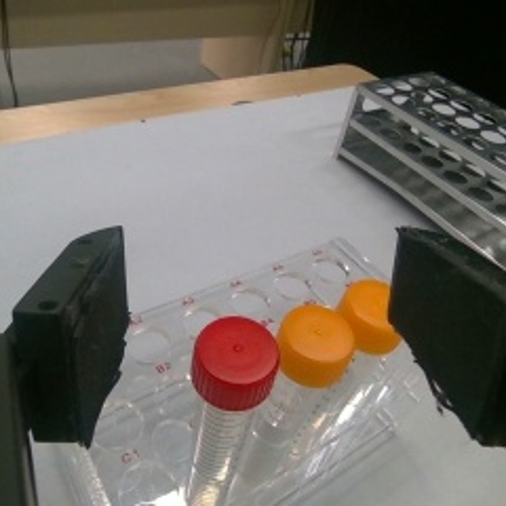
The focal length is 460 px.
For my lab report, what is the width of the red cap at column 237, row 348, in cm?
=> 2.0 cm.
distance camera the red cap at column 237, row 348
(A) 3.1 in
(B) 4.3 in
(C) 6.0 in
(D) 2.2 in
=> B
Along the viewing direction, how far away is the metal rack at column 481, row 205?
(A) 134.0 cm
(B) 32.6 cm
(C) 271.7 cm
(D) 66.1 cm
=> B
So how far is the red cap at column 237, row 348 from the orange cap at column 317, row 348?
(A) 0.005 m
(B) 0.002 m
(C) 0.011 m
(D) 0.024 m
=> D
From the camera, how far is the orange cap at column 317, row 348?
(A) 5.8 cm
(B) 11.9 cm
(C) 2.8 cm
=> B
